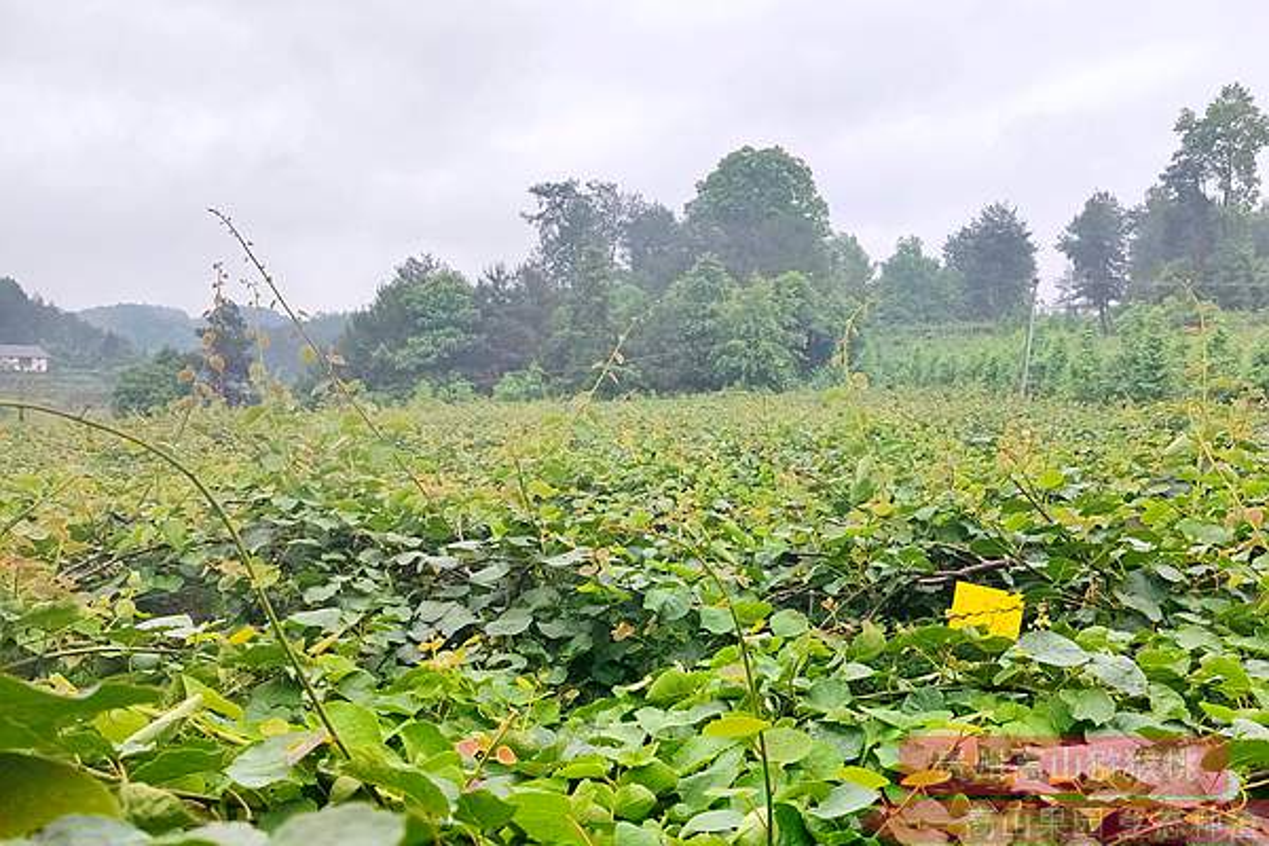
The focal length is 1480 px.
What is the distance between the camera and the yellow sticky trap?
I'd estimate 15.3 ft.

